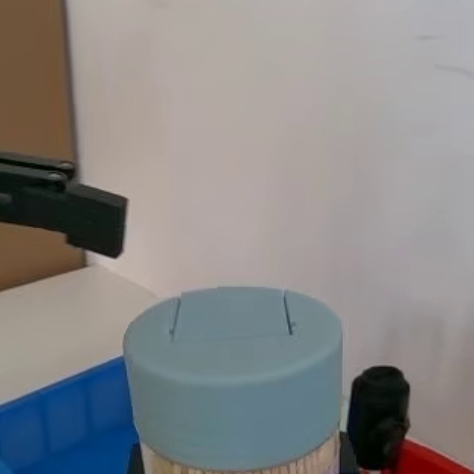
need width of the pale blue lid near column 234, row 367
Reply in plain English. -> Edge to edge, the pale blue lid near column 234, row 367 spans 4.2 cm.
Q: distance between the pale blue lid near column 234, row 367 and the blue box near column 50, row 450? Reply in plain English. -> In the real scene, the pale blue lid near column 234, row 367 and the blue box near column 50, row 450 are separated by 48.8 cm, point to point.
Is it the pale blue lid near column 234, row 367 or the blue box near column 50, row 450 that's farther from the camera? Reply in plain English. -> Checking the pale blue lid near column 234, row 367 against the blue box near column 50, row 450, the farther from the camera turns out to be the blue box.
